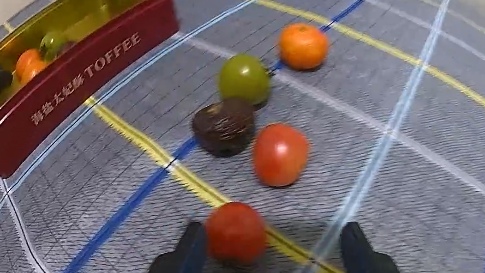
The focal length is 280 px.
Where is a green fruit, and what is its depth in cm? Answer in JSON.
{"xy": [243, 78], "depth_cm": 17.4}
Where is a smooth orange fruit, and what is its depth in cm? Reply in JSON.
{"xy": [302, 45], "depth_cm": 20.5}
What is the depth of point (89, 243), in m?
0.136
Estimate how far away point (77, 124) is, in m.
0.188
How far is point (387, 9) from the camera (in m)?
0.312
